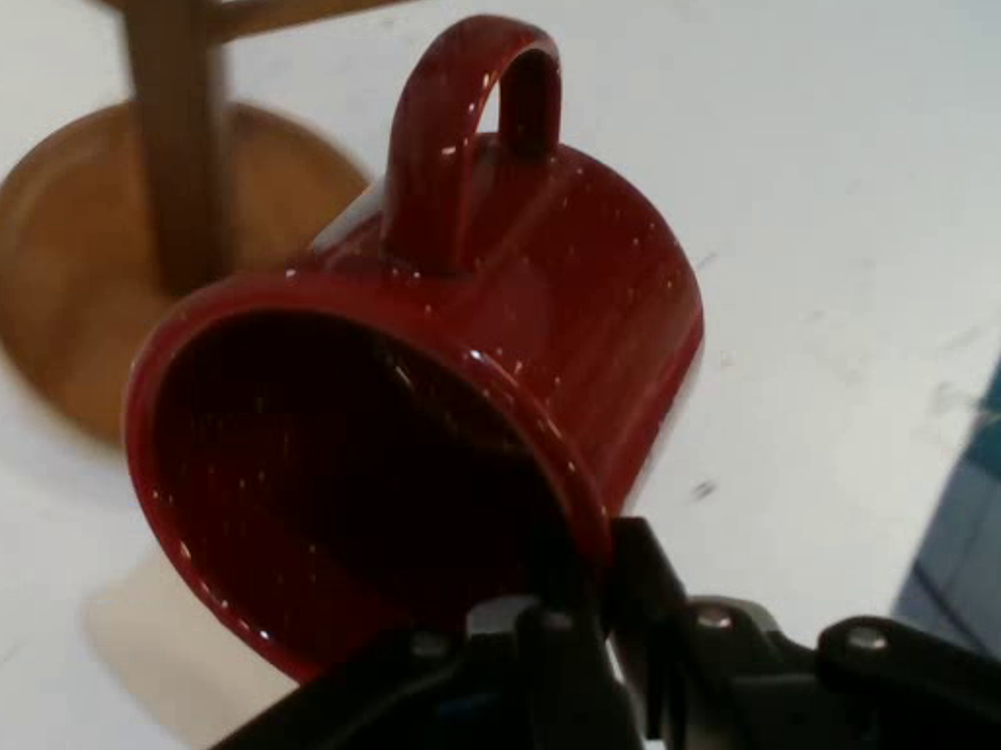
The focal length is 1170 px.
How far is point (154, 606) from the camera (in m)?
0.37
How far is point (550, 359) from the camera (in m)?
0.17
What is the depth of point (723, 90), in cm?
49.1
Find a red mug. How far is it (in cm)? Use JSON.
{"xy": [359, 421], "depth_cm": 24.6}
